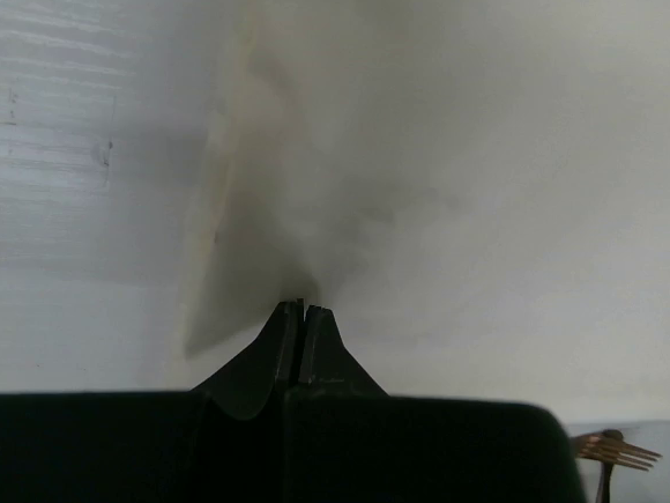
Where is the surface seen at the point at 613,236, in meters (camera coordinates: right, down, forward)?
(0.103, -0.005, 0.169)

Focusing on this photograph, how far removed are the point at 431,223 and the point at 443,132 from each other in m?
0.032

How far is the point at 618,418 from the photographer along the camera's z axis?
276 millimetres

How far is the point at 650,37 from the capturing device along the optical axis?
11.9 cm

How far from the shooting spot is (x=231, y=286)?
14.0cm

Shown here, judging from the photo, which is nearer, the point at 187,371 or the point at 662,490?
the point at 187,371

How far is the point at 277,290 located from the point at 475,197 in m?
0.068

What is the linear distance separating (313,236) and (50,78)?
0.075m

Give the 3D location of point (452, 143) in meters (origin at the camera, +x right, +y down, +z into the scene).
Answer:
(0.032, -0.029, 0.126)

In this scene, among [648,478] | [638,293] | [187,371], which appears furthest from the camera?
[648,478]

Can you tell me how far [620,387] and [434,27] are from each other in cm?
23.5

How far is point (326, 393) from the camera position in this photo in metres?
0.035

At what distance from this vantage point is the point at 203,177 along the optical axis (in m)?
0.116

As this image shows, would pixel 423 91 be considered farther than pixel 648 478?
No

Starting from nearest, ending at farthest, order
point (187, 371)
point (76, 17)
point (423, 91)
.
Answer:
point (76, 17), point (423, 91), point (187, 371)

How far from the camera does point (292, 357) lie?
0.098 m

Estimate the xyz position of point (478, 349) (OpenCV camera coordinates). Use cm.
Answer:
(6.2, 4.3, 19.8)

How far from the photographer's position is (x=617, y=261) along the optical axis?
0.590ft

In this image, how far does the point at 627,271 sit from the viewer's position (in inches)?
7.31

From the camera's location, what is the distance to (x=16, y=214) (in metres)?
0.110

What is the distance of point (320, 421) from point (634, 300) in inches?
8.42

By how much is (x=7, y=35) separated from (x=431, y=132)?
97 millimetres

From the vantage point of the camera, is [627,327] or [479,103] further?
[627,327]
